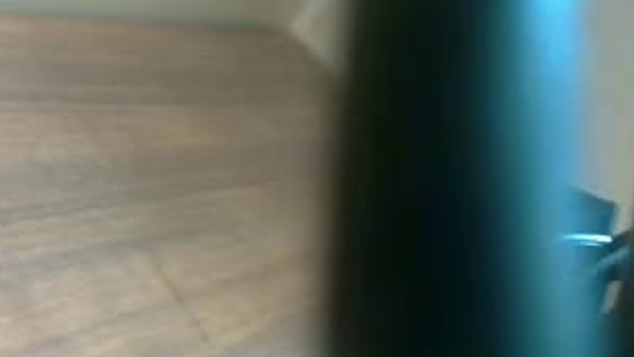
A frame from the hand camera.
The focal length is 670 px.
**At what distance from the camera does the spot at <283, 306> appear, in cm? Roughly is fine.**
56 cm

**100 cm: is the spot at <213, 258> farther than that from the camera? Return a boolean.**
False

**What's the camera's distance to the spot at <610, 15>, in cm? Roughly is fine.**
75 cm

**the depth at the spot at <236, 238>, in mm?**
599 mm

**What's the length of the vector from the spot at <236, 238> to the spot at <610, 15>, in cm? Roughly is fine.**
50 cm

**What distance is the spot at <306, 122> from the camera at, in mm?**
830 mm

